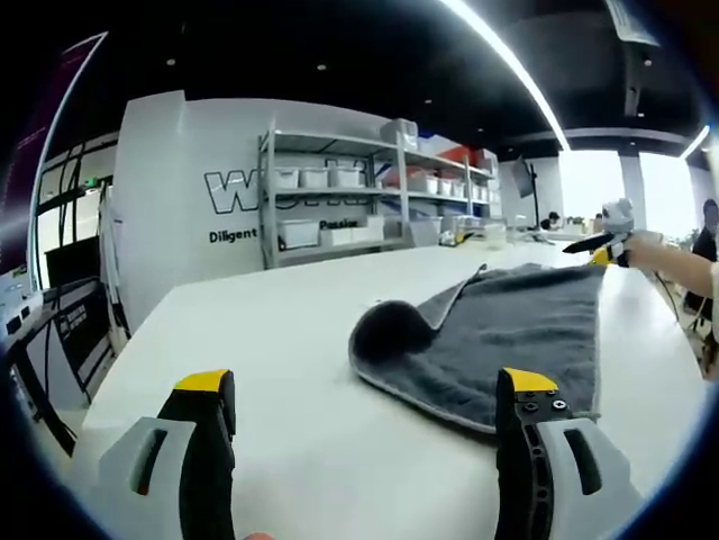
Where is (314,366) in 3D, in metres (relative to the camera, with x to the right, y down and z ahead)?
(-0.055, 0.107, 0.243)

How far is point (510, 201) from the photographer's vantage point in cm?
497.9

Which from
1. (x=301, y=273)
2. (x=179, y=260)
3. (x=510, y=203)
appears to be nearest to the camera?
(x=301, y=273)

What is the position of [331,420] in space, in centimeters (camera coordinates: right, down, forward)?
(-2.6, 12.1, 16.2)

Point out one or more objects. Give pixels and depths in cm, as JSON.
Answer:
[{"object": "white table", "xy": [281, 371], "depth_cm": 23.1}, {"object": "grey towel", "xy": [494, 338], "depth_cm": 24.9}]

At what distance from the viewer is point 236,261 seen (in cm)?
227.3

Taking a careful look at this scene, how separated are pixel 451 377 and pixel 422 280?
1.371ft

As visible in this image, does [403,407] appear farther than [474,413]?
Yes

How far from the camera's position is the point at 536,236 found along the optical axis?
4.728ft

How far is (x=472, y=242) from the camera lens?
4.970ft

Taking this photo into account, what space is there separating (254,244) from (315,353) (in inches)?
94.20

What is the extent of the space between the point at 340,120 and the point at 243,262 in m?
2.168

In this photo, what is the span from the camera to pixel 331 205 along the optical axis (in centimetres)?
282.9

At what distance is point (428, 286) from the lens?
538 millimetres

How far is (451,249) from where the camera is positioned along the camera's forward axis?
121.9 centimetres

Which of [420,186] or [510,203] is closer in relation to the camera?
[420,186]

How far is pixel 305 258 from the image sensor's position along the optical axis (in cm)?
265.3

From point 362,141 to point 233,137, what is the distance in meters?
1.435
